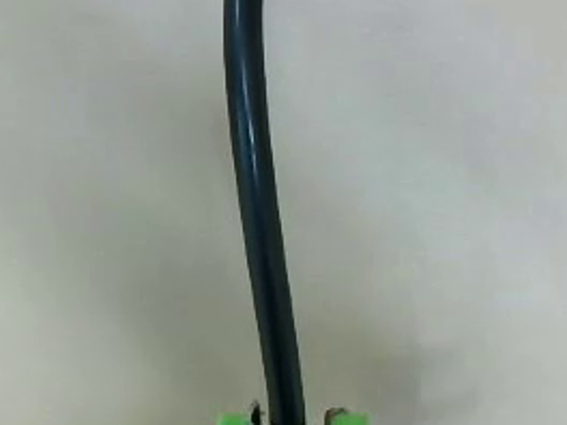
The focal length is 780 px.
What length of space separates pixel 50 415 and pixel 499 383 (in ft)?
0.374

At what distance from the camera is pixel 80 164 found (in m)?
0.177

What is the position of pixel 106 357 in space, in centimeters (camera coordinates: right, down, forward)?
(-4.3, 3.5, 18.3)

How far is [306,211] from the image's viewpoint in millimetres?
181

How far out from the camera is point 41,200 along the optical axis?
0.177m

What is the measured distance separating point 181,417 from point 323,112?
0.082 meters

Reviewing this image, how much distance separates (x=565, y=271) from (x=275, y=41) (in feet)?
0.299

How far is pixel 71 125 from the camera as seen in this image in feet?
0.576

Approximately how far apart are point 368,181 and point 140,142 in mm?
54

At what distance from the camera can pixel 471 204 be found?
0.183 meters

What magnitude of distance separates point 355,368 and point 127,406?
57mm

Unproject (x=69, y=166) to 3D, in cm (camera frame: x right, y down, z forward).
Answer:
(-5.0, -1.1, 17.7)

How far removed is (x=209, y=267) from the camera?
0.182m

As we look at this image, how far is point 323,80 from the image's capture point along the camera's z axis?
0.177 metres

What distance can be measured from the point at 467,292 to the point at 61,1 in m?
0.119

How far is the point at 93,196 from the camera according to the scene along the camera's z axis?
0.584 ft

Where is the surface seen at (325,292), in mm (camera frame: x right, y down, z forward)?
(10, 19, 184)

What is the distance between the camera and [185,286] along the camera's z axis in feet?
0.597
